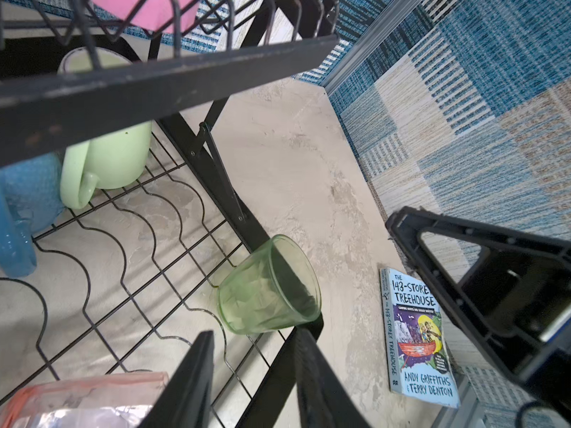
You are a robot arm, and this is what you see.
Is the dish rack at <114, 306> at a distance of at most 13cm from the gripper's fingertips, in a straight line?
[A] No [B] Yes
A
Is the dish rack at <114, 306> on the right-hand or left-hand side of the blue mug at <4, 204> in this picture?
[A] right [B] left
A
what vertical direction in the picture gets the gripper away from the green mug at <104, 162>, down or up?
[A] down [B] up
A
